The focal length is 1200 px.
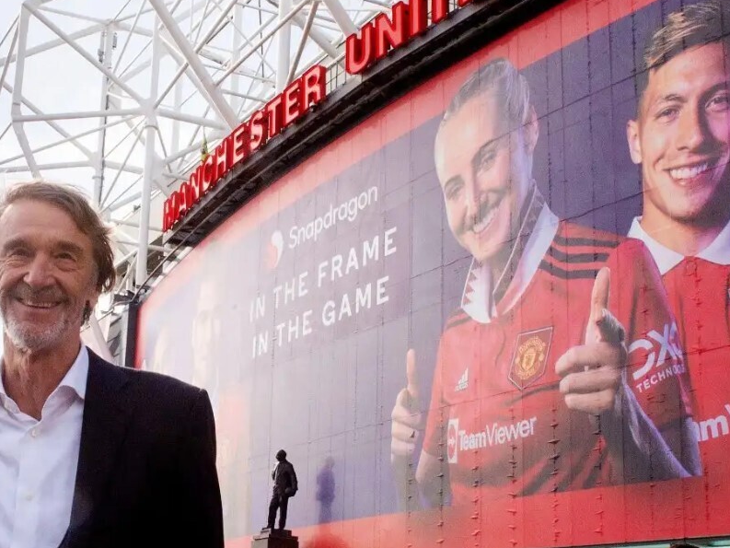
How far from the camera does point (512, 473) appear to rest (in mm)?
16453

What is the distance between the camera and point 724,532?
13.3 metres

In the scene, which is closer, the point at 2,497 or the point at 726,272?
the point at 2,497

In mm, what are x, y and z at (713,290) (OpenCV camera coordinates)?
(4067, 193, 13973)

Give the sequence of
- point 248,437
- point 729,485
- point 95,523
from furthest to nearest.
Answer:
point 248,437
point 729,485
point 95,523

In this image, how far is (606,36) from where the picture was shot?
16.5 meters

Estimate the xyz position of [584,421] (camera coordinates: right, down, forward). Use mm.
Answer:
(2800, 1883, 15316)

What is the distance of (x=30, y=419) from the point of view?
262cm

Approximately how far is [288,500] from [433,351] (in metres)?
5.54

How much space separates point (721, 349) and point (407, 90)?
901 centimetres

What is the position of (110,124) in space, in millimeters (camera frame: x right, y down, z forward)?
(-8060, -4730, 38251)

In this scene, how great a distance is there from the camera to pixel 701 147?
14539mm

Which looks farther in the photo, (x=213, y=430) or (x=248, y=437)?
(x=248, y=437)

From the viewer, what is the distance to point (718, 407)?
13.6 meters

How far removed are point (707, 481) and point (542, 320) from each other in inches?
143

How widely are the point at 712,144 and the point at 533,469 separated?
16.0 feet

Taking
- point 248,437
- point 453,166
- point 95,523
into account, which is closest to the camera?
point 95,523

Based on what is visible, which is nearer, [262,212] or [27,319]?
[27,319]

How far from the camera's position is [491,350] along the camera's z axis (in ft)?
57.0

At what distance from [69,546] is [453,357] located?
16.0m

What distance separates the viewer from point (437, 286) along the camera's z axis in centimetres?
1888

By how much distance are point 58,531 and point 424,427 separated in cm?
1637

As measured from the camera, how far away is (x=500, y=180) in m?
17.9
